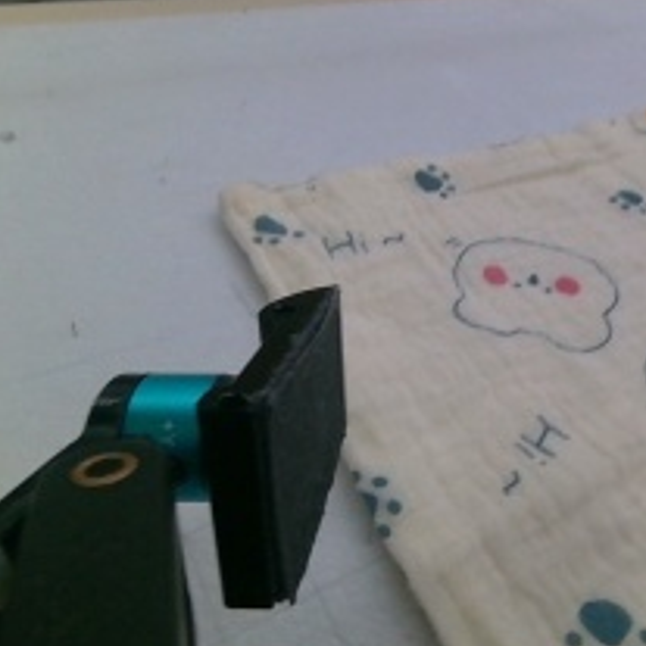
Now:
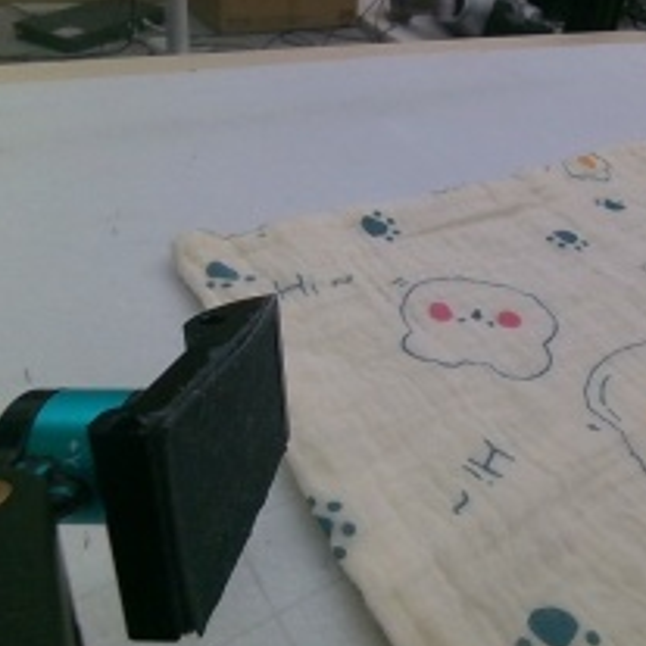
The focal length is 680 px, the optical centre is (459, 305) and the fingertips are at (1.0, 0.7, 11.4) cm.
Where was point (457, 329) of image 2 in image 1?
[512, 295]
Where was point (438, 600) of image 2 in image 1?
[485, 586]
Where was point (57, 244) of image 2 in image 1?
[106, 193]
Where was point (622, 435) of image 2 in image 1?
out of view
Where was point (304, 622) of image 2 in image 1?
[345, 601]
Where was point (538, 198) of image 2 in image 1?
[602, 154]
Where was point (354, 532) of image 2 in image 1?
[400, 510]
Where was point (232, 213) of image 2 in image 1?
[281, 163]
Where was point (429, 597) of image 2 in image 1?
[475, 582]
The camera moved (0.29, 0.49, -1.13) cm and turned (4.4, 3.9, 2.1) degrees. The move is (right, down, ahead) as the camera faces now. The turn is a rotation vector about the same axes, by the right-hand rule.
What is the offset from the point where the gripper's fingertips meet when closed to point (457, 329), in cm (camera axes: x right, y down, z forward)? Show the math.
Match in image 1: (512, 295)
Lens distortion: small
With the camera's turn undone = (512, 295) rotated by (-4.4, -3.9, -2.1) degrees = (466, 346)
Parallax in y = 346 − 329 = 17 px
Pixels from centre = 346 − 305 = 41 px
Depth = (focal length × move down − pixels from centre × move ahead) ÷ parallax = (680 × 0.49 − 41 × (-1.13)) ÷ 17 = (333.2 − (-46.33)) ÷ 17 = 379.53 ÷ 17 = 22.3 cm
Right of the camera = (x − centre x) × depth ÷ focal length = (457 − 459) × 22.3 ÷ 680 = -0.1 cm
Down from the camera = (y − centre y) × depth ÷ focal length = (329 − 305) × 22.3 ÷ 680 = 0.8 cm
Offset = (right, down, depth) − fingertips = (-0.1, 0.8, 22.3) − (1.0, 0.7, 11.4) = (-1.1, 0.1, 10.9) cm
Would closing now pinch that exact spot? no
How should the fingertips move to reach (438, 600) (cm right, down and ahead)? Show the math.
Match in image 1: (485, 586)
Lens distortion: small
With the camera's turn undone = (485, 586) rotated by (-4.4, -3.9, -2.1) degrees = (450, 649)
Parallax in y = 649 − 600 = 49 px
Pixels from centre = 649 − 305 = 344 px
Depth = (focal length × move down − pixels from centre × move ahead) ÷ parallax = (680 × 0.49 − 344 × (-1.13)) ÷ 49 = (333.2 − (-388.72)) ÷ 49 = 721.92 ÷ 49 = 14.7 cm
Right of the camera = (x − centre x) × depth ÷ focal length = (438 − 459) × 14.7 ÷ 680 = -0.5 cm
Down from the camera = (y − centre y) × depth ÷ focal length = (600 − 305) × 14.7 ÷ 680 = 6.4 cm
Offset = (right, down, depth) − fingertips = (-0.5, 6.4, 14.7) − (1.0, 0.7, 11.4) = (-1.5, 5.7, 3.3) cm
Would closing now pinch that exact spot? no
